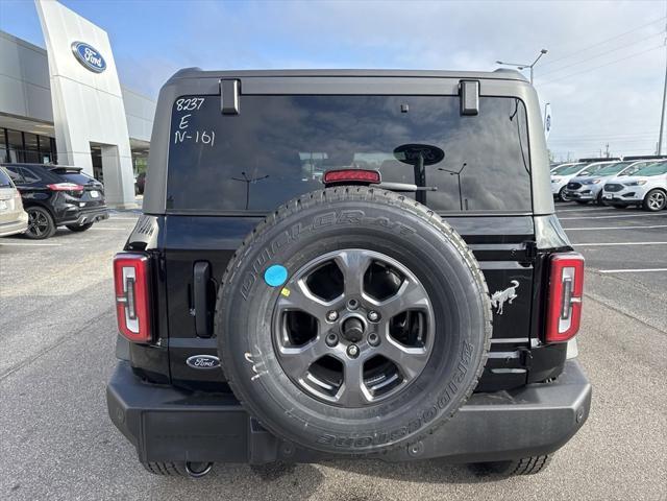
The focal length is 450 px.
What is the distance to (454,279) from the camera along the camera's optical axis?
1.70 m

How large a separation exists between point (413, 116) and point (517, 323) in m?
1.07

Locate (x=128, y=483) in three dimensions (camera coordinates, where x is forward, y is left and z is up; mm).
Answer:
(2439, 1103, -1255)

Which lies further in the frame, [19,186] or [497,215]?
[19,186]

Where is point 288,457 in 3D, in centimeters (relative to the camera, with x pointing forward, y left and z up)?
(193, 19, -88)

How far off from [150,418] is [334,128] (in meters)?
1.52

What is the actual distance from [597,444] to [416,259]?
2.03m

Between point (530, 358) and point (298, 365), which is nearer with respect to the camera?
point (298, 365)

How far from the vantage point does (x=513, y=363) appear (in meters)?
2.09

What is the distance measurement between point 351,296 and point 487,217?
777 mm

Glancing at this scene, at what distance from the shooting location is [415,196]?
2.09m

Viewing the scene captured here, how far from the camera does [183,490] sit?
2389mm

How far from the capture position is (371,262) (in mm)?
1748

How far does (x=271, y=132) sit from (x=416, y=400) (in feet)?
4.37

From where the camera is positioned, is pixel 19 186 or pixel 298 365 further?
pixel 19 186

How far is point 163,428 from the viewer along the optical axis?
195cm

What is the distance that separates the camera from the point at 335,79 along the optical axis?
210 cm

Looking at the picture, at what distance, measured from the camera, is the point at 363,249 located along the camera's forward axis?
5.68ft

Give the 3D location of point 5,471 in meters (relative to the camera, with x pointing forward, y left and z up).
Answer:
(2.53, 1.83, -1.23)

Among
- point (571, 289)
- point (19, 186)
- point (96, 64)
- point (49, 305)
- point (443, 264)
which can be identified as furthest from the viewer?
point (96, 64)

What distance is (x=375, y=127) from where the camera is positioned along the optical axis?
2.12m

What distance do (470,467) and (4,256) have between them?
9.47 metres

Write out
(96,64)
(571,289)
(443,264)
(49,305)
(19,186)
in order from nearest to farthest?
(443,264), (571,289), (49,305), (19,186), (96,64)
